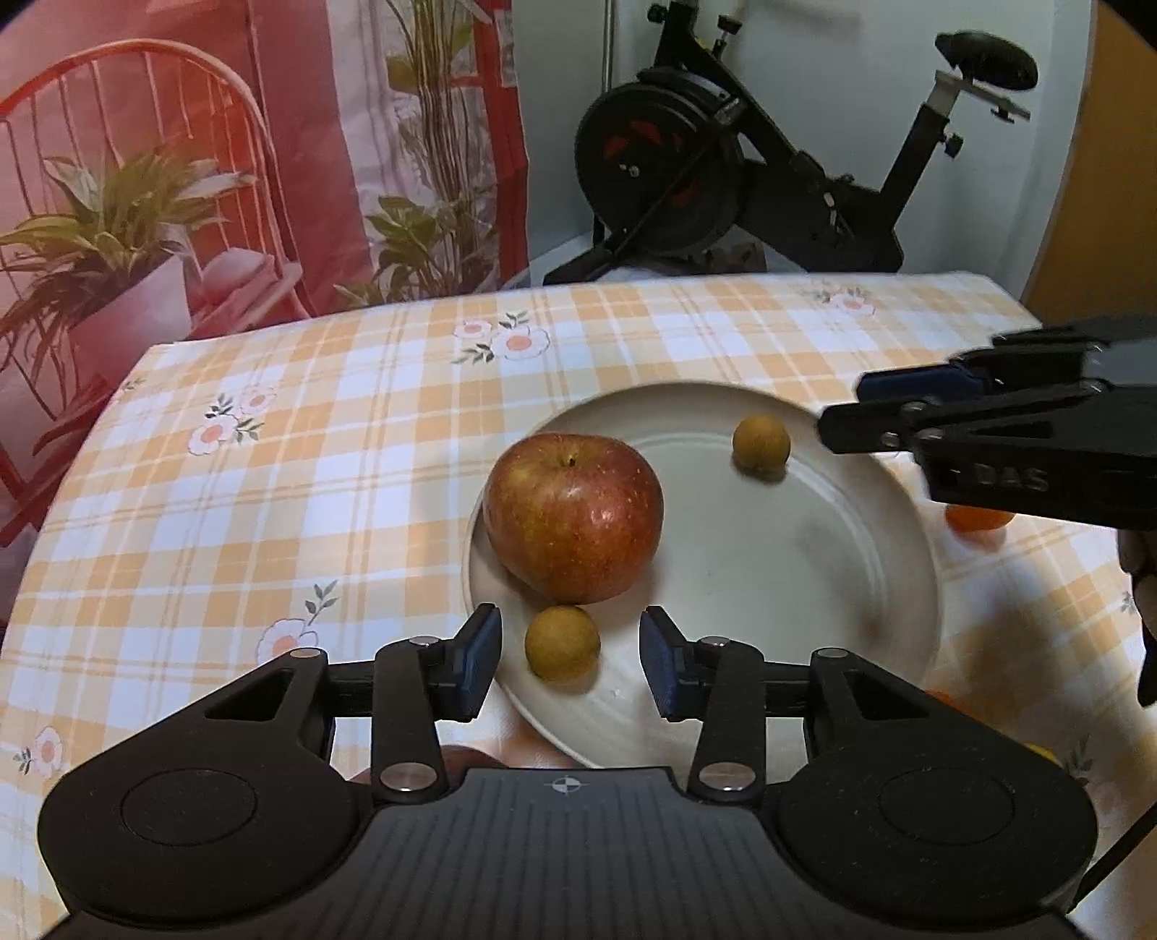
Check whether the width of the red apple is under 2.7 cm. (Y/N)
N
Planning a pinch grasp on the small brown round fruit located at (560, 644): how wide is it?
2.6 cm
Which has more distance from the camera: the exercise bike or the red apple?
the exercise bike
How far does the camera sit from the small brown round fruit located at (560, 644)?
17.7 cm
